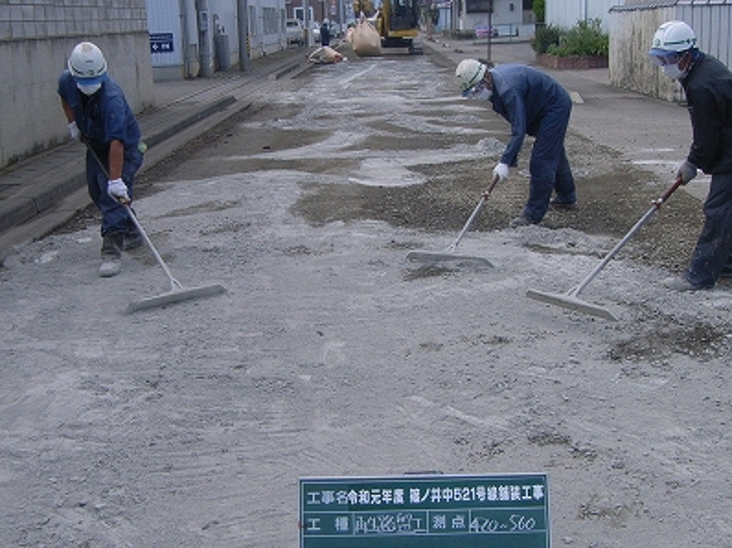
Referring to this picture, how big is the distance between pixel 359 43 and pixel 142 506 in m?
40.0

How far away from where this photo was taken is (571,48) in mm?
28238

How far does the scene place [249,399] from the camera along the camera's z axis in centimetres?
477

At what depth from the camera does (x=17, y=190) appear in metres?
10.2

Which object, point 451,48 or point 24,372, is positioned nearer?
point 24,372

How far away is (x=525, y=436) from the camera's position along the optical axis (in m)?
4.26

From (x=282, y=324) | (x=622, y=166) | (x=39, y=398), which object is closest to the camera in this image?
(x=39, y=398)

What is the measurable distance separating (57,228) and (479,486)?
6.89m

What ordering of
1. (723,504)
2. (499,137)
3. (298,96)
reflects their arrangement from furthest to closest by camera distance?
(298,96)
(499,137)
(723,504)

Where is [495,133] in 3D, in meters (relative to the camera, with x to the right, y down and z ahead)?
(1.87, -2.03, 14.55)

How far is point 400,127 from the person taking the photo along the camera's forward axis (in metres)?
15.4

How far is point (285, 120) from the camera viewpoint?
17307mm

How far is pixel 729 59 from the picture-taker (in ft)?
55.8

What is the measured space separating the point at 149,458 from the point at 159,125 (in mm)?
12298

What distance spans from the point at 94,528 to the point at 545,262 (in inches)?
163

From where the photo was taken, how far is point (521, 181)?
10.3 m

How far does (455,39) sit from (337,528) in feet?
197

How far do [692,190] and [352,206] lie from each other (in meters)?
3.36

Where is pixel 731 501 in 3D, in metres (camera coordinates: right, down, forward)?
(1.34, 0.83, 3.73)

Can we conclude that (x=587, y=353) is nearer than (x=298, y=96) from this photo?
Yes

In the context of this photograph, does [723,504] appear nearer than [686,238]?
Yes

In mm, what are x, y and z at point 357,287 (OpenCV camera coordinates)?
(-53, 87, 6494)

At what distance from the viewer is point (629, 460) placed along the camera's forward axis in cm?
406
